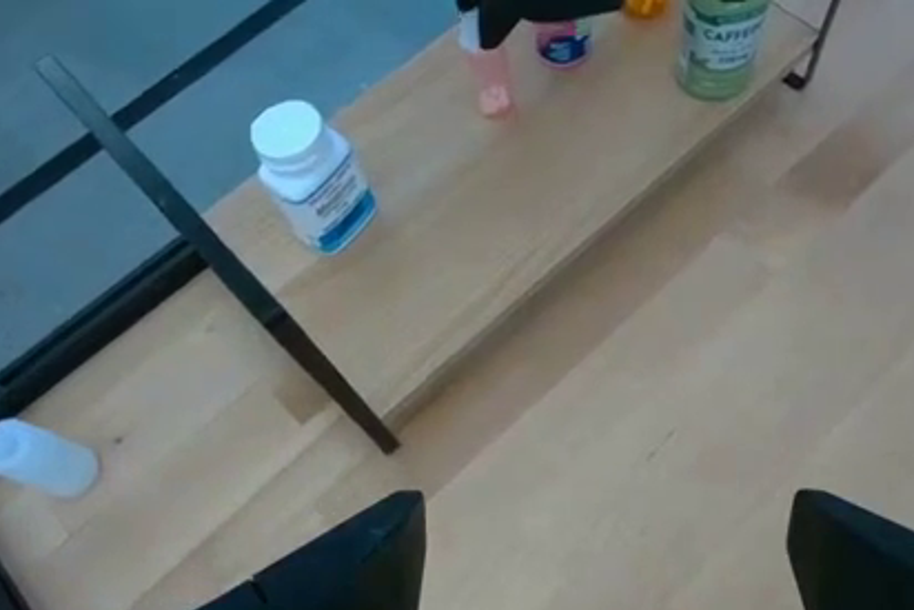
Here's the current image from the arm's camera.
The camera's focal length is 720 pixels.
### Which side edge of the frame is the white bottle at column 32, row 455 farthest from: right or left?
Right.

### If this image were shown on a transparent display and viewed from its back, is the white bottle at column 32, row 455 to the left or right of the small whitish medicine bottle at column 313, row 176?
Right.

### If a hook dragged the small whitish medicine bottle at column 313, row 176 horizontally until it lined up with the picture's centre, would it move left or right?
Right.

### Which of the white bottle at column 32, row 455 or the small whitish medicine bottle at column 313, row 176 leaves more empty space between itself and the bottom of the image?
The small whitish medicine bottle.

